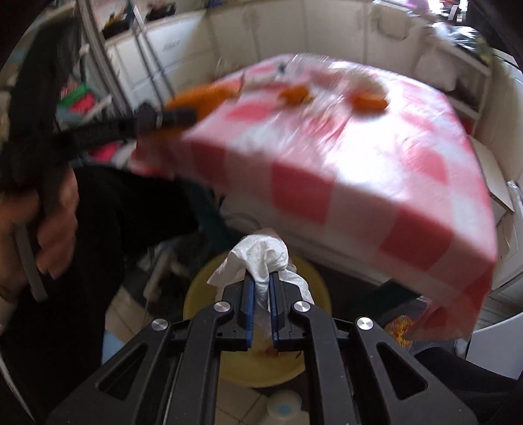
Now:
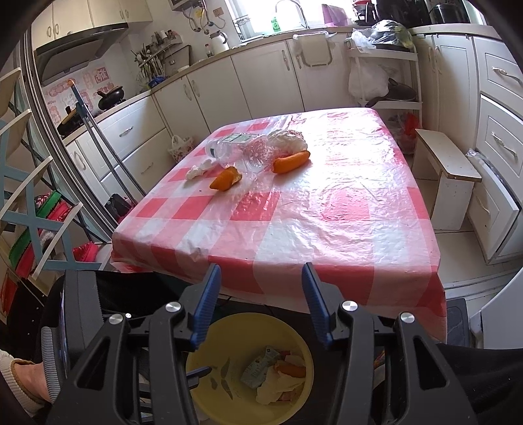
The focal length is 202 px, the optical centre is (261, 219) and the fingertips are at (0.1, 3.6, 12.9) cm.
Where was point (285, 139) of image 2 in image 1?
[368, 80]
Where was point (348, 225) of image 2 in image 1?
[429, 181]
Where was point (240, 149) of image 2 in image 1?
[313, 75]
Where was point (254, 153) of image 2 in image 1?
[330, 82]
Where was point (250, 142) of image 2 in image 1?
[327, 71]
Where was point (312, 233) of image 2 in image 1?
[395, 175]
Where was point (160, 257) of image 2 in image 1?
[200, 154]
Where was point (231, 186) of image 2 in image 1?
[302, 103]
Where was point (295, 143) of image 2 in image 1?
[377, 87]
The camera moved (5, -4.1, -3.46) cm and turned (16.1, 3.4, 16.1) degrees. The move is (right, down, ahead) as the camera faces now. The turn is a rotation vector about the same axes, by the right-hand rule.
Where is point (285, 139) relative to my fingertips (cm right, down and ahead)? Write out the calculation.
Match in image 1: (368, 80)
Lens distortion: too large to triangulate
Depth ~ 30.5 cm
Right of the camera ~ 3.9 cm
Down from the camera ~ -12.9 cm
From the fingertips = (right, down, depth) - fingertips = (3.9, -12.9, 30.5) - (0.1, 3.6, 12.9) = (3.8, -16.5, 17.6) cm
Between the fingers? no
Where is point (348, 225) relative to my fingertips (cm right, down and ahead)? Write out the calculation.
Match in image 1: (429, 181)
Lens distortion: too large to triangulate
Depth ~ 18.7 cm
Right of the camera ~ 8.6 cm
Down from the camera ~ 0.6 cm
From the fingertips = (right, down, depth) - fingertips = (8.6, 0.6, 18.7) - (0.1, 3.6, 12.9) = (8.5, -3.0, 5.8) cm
Between the fingers? no
